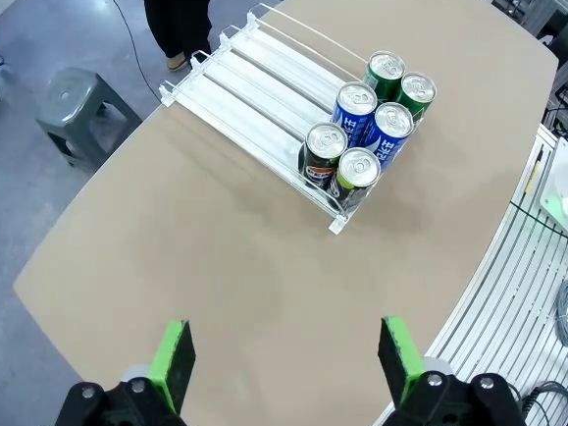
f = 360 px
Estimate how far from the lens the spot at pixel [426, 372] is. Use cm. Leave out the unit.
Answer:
10.0
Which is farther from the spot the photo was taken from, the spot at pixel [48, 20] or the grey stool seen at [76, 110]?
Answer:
spot at pixel [48, 20]
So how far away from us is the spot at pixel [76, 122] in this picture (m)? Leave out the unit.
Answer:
1.116
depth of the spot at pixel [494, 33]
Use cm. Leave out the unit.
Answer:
66.3
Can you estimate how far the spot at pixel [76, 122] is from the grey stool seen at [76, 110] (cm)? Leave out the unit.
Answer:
4.4
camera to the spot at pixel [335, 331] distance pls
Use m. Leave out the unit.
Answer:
0.485
